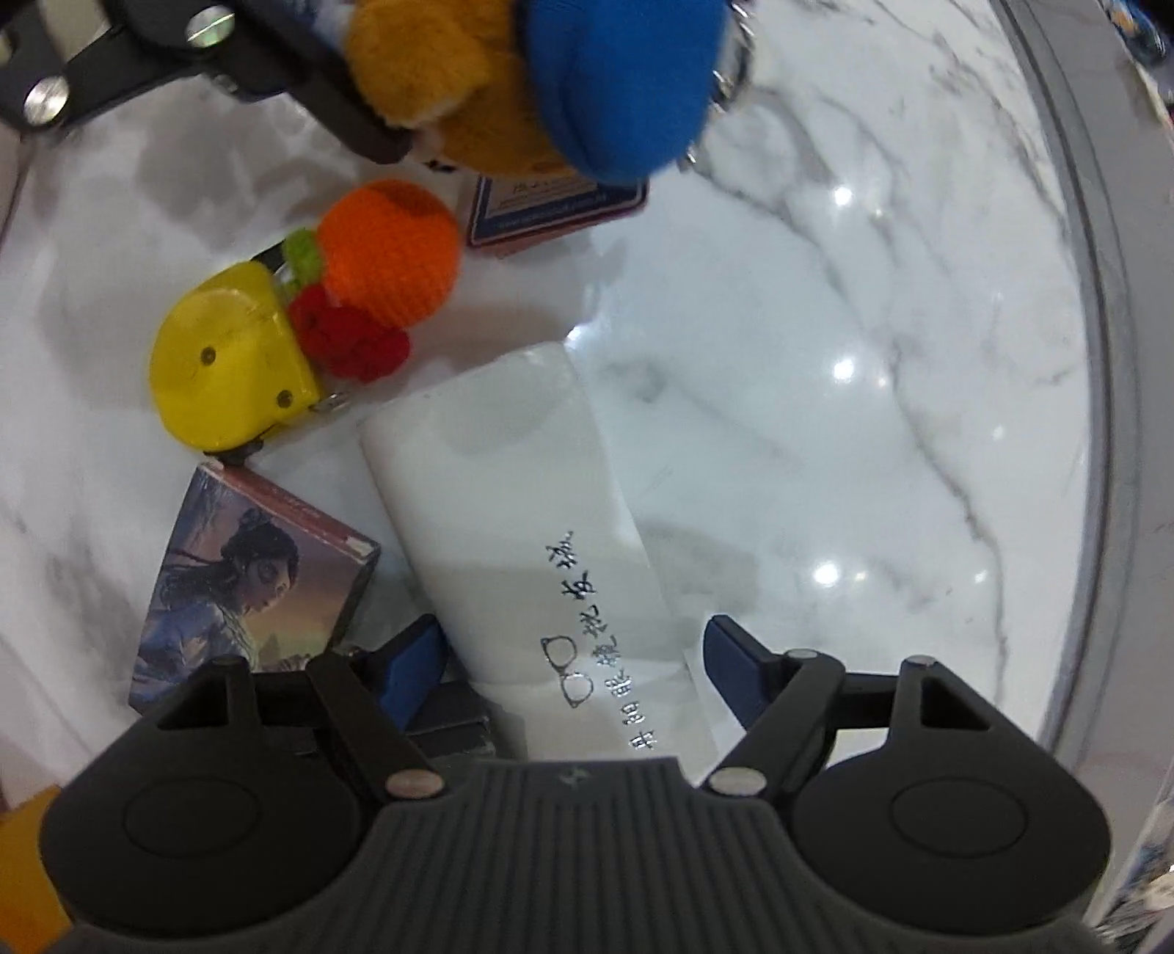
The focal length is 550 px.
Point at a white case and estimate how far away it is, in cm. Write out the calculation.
Position in the image: (514, 528)
Opposite edges: (442, 626), (644, 548)
Apparent size = √((644 - 442)² + (626 - 548)²) = 217 px
Actual size ≈ 4.8 cm
Depth = focal length · actual size / apparent size = 550 · 4.8 / 217 = 12.2 cm
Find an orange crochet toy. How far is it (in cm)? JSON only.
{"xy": [382, 257], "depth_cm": 11.5}
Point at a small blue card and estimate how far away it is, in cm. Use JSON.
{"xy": [557, 206], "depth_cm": 12.2}
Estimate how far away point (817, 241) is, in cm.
17.1
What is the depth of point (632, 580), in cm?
12.1
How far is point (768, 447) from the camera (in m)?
0.169
